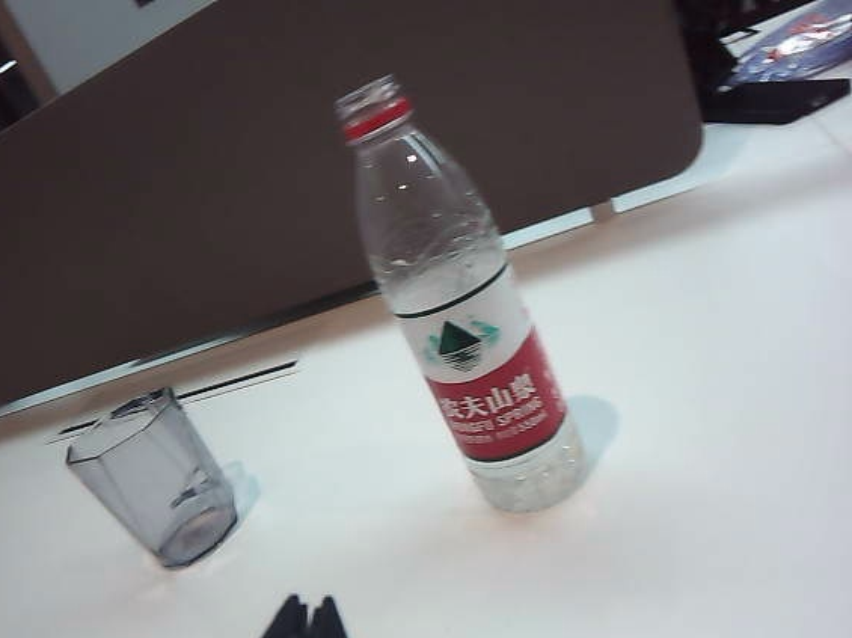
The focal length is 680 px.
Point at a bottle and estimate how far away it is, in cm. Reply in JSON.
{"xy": [468, 308], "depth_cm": 31.3}
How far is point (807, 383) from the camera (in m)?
0.36
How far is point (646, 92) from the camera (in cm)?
60.5
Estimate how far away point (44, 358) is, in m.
1.00
